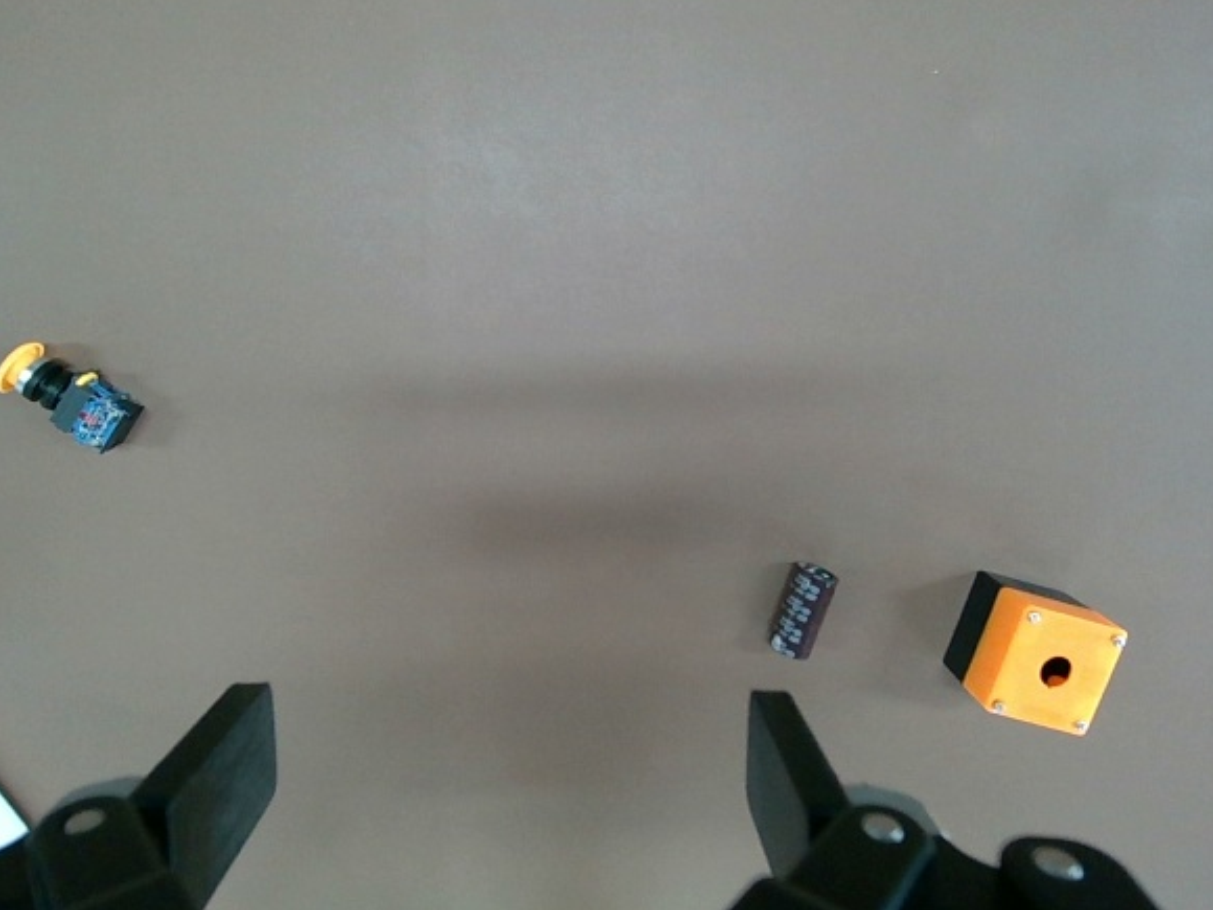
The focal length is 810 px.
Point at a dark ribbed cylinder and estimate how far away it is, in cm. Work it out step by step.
Position in the image: (804, 611)
Endpoints: (785, 654), (816, 566)
Apparent span = sqrt((816 - 785)**2 + (654 - 566)**2) = 93 px
Physical span ~ 6.5 cm
Depth = focal length * physical span / apparent span = 810 * 6.5 / 93 = 56.6 cm
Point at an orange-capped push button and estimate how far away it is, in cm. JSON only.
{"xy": [65, 398], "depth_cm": 51.9}
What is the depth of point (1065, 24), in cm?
50.7
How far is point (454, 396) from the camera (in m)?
0.55
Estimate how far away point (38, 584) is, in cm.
57.0
